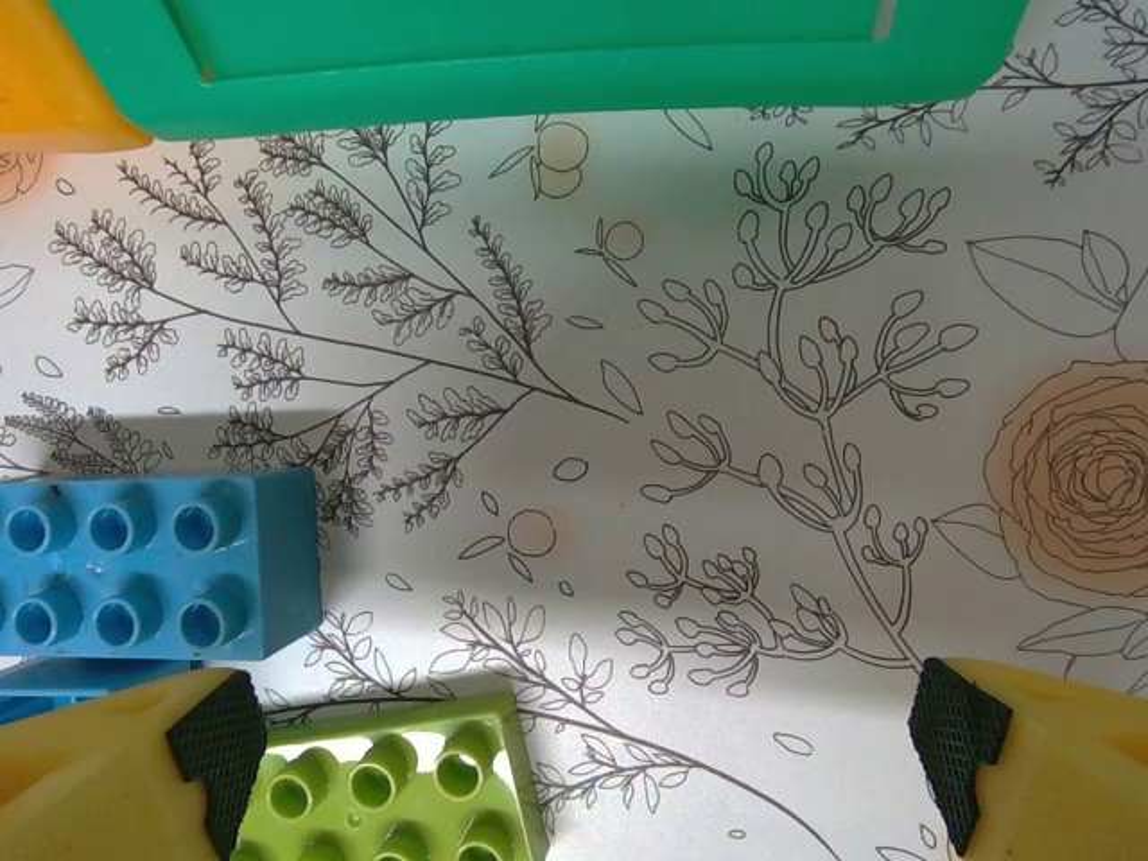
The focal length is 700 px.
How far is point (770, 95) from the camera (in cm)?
9.3
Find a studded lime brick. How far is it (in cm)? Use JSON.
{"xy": [427, 781], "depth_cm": 12.3}
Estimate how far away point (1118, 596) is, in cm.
11.3
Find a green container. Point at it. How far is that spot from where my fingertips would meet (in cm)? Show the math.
Where the fingertips would meet: at (588, 696), depth ≈ 9.3 cm
Green container: at (192, 67), depth ≈ 9.3 cm
Ahead = object depth − fingertip depth = 9.3 − 9.3 = 0.0 cm
Right of the fingertips ≈ -5.3 cm
Down from the fingertips ≈ -8.5 cm
Distance = √(ahead² + right² + down²) = √(0.0² + (-5.3)² + (-8.5)²) = 10.0 cm
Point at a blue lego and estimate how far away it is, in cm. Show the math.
Pixel: (176, 569)
Opposite edges: (160, 478), (160, 657)
Size in the image = 657 − 478 = 179 px
Actual size ≈ 3.1 cm
Depth = focal length × actual size / size in the image = 700 × 3.1 / 179 = 12.1 cm
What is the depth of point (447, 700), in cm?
13.2
